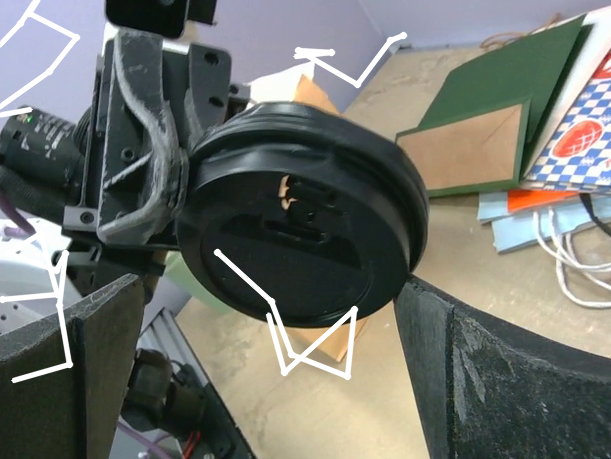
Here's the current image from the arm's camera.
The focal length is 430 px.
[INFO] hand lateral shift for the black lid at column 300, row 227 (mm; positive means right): 10
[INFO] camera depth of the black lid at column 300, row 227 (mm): 125
